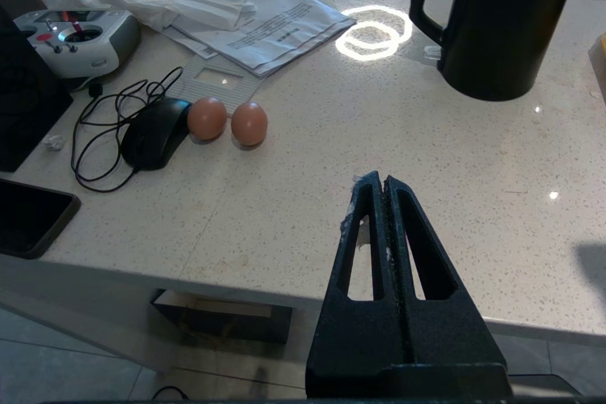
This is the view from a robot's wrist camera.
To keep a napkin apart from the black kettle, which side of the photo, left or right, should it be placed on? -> left
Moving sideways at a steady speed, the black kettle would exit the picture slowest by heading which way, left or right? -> left
